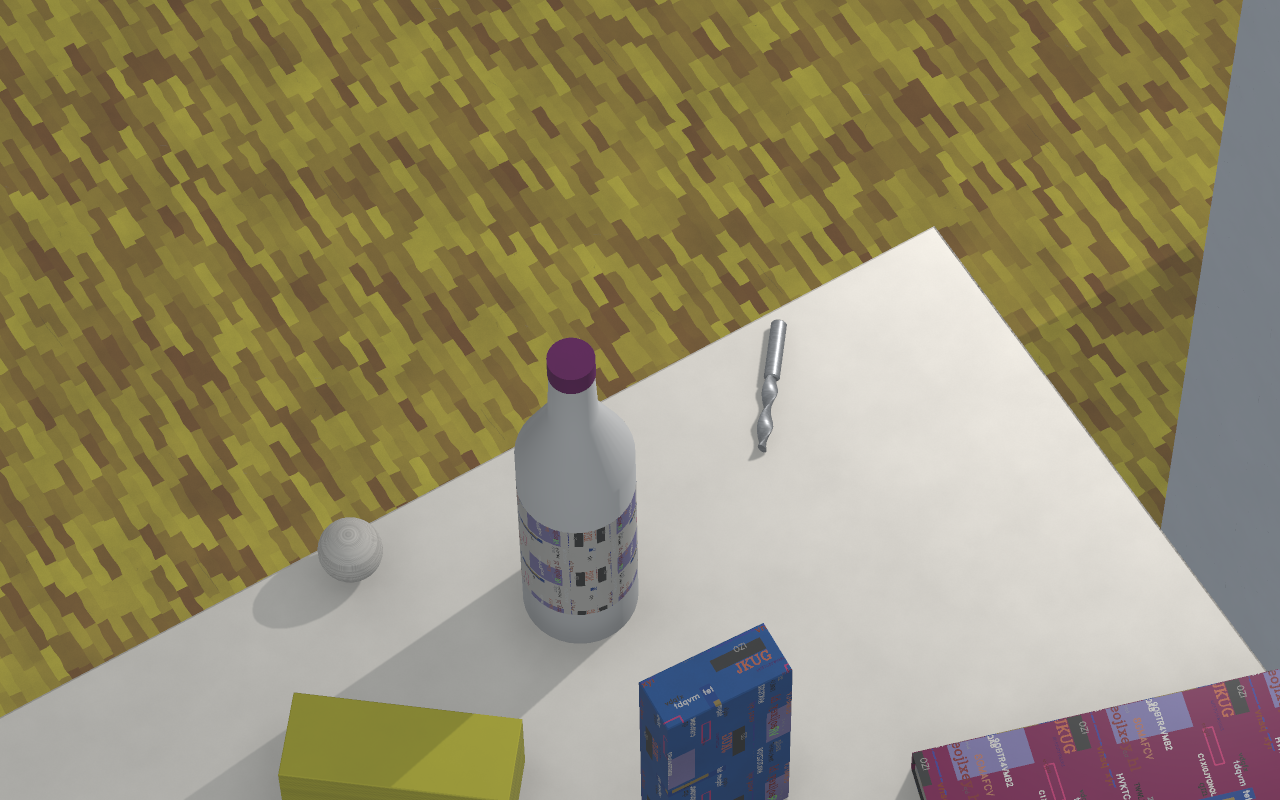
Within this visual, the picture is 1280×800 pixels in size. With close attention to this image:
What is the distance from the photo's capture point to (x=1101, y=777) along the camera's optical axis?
339.0 cm

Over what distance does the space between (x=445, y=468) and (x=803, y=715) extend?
1.019 m

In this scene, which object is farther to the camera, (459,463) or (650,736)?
(459,463)

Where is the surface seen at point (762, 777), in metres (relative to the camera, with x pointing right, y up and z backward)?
(0.078, -0.239, -3.365)

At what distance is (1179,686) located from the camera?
3.448 metres

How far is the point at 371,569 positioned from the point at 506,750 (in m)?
0.180

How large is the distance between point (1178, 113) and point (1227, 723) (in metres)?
1.261

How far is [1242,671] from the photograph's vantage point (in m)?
3.453

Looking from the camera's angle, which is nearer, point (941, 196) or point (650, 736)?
point (650, 736)

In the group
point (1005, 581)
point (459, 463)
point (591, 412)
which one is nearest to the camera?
point (591, 412)

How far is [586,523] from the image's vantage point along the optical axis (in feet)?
10.922

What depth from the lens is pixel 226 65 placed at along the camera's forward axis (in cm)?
461.7

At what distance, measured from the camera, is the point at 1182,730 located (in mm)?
3407

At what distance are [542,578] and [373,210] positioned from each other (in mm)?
1179

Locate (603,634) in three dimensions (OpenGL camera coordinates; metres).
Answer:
(-0.024, -0.153, -3.464)

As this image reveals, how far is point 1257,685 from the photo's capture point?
342.2cm

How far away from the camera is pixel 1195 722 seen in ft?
11.185

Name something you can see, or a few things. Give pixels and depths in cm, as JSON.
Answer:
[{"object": "box", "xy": [719, 724], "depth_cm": 326.8}, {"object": "bottle", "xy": [577, 505], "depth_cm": 330.8}]
